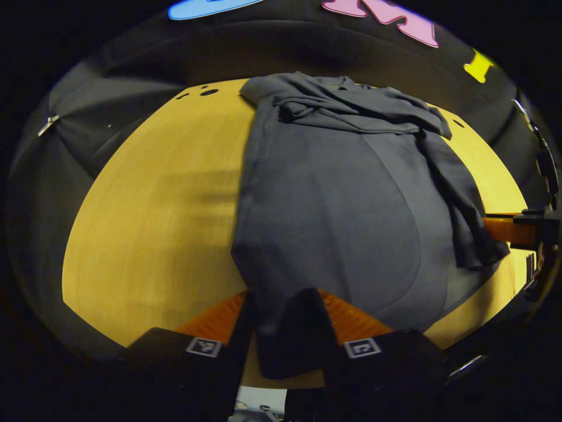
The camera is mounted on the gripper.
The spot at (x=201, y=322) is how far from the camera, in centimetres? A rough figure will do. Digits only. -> 8
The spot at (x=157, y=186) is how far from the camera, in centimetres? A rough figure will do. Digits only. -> 19
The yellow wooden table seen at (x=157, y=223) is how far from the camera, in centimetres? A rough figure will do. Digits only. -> 16
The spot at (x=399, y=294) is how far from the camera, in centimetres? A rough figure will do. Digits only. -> 11
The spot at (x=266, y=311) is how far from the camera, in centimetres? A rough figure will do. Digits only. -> 11
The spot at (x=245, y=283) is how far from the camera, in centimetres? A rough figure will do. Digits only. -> 13
